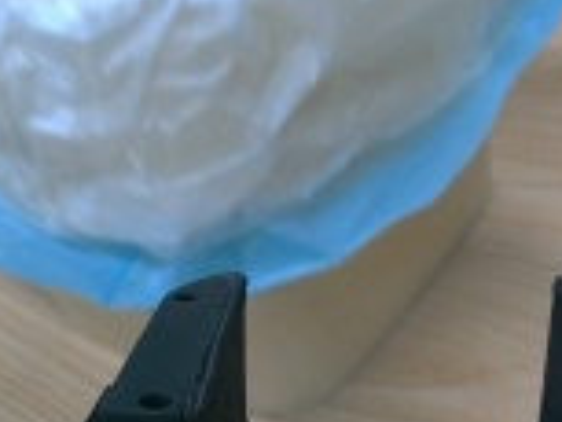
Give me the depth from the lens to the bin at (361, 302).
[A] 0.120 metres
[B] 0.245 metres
B
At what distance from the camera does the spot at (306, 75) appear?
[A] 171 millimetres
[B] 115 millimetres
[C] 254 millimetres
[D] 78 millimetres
A
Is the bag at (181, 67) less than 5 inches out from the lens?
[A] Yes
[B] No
B
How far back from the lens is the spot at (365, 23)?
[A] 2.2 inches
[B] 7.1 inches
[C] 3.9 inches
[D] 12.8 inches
B
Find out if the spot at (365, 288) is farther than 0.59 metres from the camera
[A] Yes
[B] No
B
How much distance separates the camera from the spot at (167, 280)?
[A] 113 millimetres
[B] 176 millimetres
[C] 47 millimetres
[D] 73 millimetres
B
